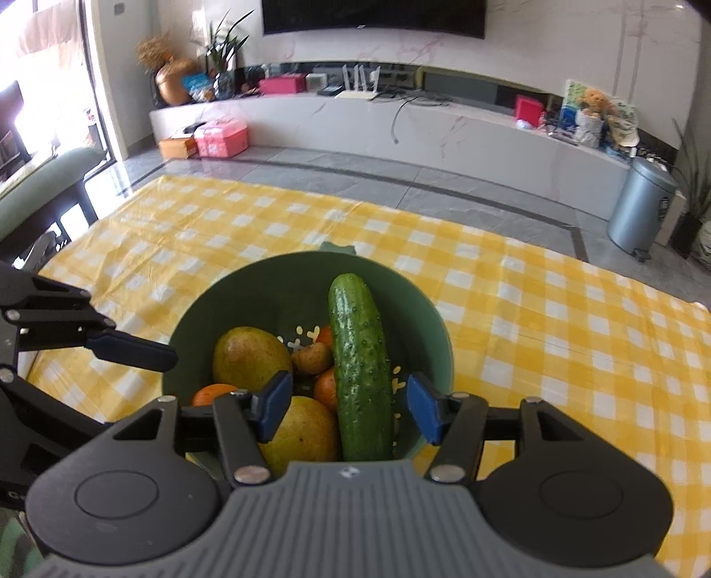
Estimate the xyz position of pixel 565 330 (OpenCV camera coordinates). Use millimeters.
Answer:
(236, 33, 312)

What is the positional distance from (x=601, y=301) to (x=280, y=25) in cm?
195.9

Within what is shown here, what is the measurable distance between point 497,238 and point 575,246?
984 millimetres

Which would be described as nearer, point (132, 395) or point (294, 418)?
point (294, 418)

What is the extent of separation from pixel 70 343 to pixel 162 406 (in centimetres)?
9.9

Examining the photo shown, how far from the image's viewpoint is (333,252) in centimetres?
27.5

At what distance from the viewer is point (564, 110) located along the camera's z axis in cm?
119.4

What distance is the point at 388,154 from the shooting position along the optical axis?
61.00 inches

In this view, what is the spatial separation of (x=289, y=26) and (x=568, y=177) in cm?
163.8

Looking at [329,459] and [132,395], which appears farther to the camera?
[132,395]

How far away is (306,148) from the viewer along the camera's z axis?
169.9cm

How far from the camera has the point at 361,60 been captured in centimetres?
146.3

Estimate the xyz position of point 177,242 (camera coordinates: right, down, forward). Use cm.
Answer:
(-25.2, -8.2, 43.3)

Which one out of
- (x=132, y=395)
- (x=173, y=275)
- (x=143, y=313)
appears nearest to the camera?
(x=132, y=395)

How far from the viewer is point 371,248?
16.14 inches

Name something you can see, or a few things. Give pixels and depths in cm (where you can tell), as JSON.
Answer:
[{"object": "grey tiled floor", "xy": [400, 178], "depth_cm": 144.5}, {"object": "white media shelf", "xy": [400, 125], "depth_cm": 142.3}, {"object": "green chair", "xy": [40, 187]}, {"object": "bowl", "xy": [266, 294], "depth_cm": 28.0}, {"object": "cucumber", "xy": [362, 365], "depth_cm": 20.8}]

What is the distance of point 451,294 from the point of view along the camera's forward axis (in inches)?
13.88

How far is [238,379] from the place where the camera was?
0.22 meters
